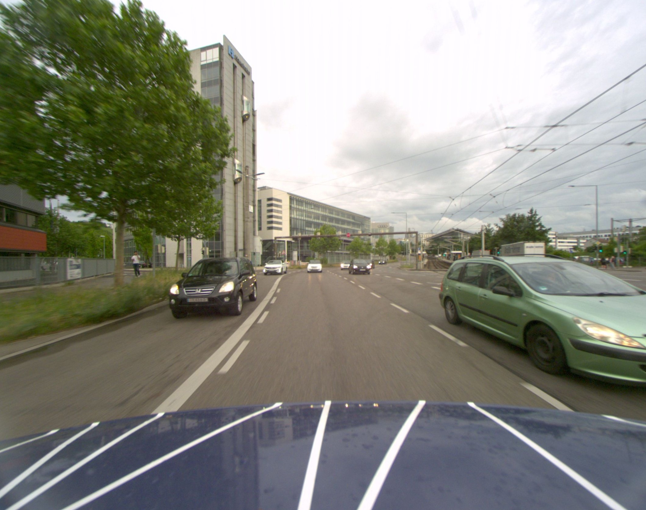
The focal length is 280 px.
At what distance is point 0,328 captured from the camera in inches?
238

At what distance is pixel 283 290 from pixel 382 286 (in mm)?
5555

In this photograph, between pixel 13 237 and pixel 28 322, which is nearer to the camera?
pixel 28 322

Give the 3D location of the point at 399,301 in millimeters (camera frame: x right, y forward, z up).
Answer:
(2954, 10586, -1779)

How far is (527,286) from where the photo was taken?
5749 millimetres

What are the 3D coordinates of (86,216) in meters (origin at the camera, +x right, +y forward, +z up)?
(-6.56, 7.91, 1.07)

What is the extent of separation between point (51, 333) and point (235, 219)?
164 feet

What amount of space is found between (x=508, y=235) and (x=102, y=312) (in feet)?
267

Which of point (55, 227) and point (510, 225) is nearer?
point (55, 227)

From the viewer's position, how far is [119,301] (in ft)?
25.8

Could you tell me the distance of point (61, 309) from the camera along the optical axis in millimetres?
6984

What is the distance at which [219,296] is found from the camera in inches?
285

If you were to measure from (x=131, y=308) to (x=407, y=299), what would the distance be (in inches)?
367

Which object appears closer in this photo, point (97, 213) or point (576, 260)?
point (97, 213)

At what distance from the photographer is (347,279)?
2119 centimetres

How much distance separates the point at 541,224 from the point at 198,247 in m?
71.6

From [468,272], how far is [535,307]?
63.0 inches

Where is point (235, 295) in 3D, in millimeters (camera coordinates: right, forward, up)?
(-2368, 7574, -1099)

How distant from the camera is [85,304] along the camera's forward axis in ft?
24.6

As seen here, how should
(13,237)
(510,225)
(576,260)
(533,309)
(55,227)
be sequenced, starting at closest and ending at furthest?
(533,309) < (13,237) < (55,227) < (576,260) < (510,225)

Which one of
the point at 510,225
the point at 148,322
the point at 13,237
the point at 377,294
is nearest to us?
the point at 148,322

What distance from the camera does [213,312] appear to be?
277 inches

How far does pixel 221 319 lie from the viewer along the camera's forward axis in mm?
8012
